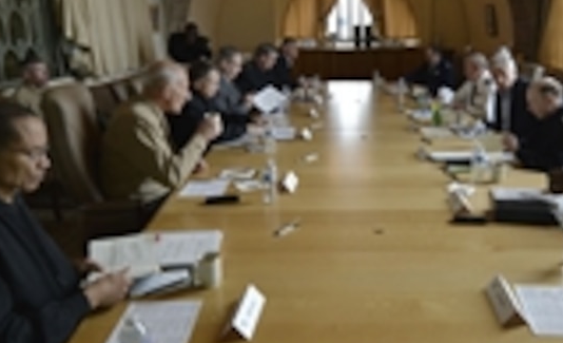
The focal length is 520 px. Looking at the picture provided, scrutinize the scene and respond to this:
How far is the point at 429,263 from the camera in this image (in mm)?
1662

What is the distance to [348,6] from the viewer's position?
529 inches

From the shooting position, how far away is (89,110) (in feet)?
10.9

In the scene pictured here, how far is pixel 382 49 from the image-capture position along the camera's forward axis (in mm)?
10260

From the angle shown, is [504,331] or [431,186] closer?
[504,331]

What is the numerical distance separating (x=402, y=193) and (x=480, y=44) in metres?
7.87

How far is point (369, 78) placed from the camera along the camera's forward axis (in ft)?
33.8

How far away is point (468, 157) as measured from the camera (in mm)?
2739

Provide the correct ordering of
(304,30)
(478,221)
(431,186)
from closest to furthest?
(478,221)
(431,186)
(304,30)

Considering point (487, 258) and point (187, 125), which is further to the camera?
point (187, 125)

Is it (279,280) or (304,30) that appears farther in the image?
(304,30)

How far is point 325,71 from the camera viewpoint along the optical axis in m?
10.5

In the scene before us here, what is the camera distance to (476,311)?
4.53ft

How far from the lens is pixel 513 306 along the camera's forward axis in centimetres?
132

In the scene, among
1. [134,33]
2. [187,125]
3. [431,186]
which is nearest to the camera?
[431,186]

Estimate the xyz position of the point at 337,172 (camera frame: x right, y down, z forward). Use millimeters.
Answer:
(306, 1, 2726)

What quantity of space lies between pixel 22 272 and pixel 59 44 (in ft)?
14.8

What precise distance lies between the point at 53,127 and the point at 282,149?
1.24m

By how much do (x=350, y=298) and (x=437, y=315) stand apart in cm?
24

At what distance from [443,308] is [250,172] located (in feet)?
5.06

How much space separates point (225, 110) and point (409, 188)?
2370 millimetres

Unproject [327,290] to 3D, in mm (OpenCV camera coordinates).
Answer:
(142, 337, 1543)

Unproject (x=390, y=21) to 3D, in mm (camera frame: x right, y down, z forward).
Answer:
(2827, -3860, 12860)
